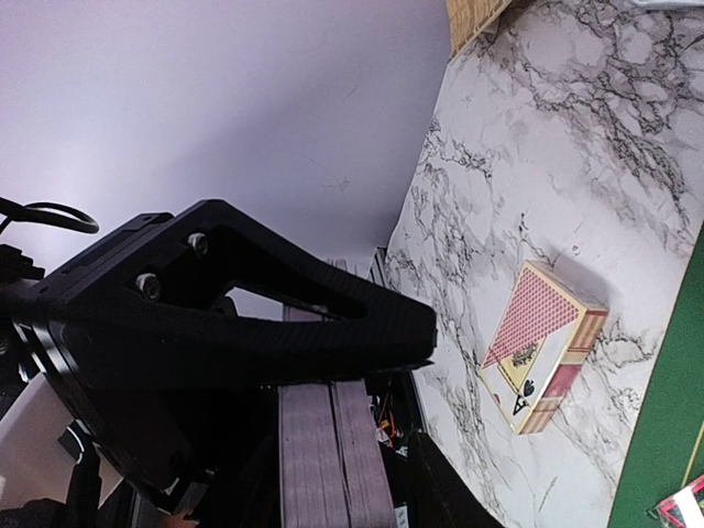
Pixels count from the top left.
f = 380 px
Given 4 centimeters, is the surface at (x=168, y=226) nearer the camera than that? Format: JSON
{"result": false}
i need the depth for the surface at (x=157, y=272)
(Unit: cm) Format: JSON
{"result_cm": 8.0}
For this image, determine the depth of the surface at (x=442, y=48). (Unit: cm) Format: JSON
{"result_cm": 43.9}
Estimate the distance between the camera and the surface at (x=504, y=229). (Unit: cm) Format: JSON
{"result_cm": 28.2}
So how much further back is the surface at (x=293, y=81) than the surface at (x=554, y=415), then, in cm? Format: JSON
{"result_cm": 26.1}
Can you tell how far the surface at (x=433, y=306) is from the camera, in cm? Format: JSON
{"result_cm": 39.1}
